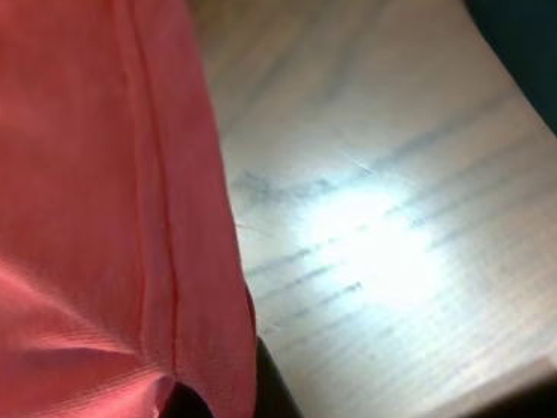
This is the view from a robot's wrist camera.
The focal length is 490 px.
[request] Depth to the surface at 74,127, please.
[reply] 17.9 cm.
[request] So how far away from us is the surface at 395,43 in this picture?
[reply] 18.8 cm.
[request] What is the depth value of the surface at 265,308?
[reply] 24.5 cm.
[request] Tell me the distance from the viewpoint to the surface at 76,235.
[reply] 18.7 cm.
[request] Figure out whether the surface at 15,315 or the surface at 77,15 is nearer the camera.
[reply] The surface at 77,15.
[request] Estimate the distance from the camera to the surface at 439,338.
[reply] 26.1 cm.
